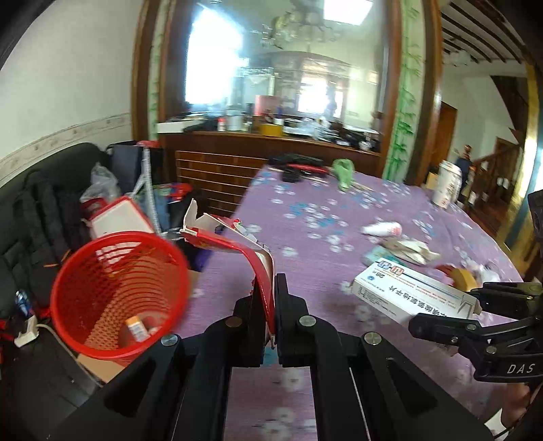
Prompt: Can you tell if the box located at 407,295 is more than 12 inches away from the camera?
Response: No.

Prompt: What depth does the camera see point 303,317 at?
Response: Estimated at 3.2 inches.

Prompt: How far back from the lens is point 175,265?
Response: I'd say 10.6 inches.

